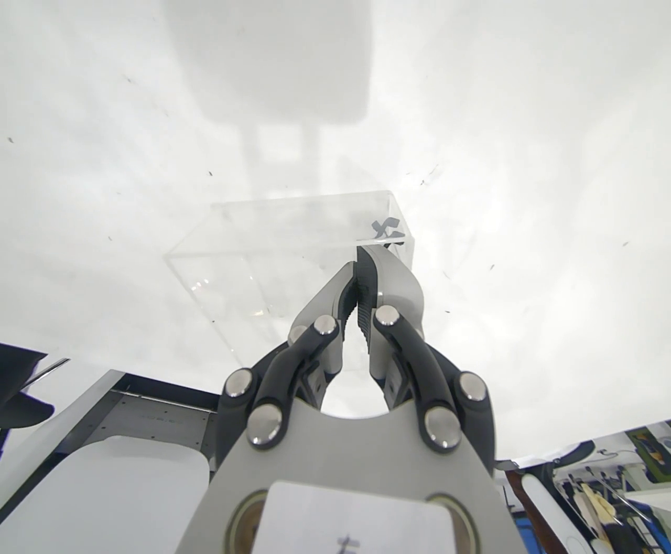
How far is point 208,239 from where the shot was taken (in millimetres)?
129

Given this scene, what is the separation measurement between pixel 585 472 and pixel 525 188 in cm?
409.8

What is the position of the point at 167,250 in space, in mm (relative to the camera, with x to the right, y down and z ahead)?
(-107, -5, 132)

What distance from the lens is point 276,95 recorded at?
0.09m

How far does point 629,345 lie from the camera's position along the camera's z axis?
21.1cm

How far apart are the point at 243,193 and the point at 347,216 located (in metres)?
0.05

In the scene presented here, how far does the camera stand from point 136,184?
11.0cm

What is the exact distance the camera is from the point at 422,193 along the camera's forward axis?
11.8cm

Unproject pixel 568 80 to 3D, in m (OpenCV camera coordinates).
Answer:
(0.084, -0.070, 0.092)

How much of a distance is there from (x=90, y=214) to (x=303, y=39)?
0.434 feet

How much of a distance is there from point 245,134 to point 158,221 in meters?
0.07

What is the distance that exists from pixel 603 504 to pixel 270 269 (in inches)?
159.09

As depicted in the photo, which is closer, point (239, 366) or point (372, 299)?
point (372, 299)

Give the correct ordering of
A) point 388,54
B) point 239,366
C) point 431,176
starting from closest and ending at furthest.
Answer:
point 388,54, point 431,176, point 239,366

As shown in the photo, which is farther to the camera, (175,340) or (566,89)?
(175,340)

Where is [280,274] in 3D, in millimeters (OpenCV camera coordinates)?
(-47, 9, 146)

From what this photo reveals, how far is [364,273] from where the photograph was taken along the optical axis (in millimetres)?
109

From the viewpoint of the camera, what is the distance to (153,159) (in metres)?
0.10

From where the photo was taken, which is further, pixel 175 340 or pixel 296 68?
pixel 175 340

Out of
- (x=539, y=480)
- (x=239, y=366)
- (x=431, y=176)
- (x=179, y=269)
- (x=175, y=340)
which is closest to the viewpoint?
(x=431, y=176)

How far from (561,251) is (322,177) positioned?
5.87 inches

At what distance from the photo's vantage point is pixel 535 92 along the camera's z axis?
94 millimetres

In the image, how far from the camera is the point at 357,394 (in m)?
0.25
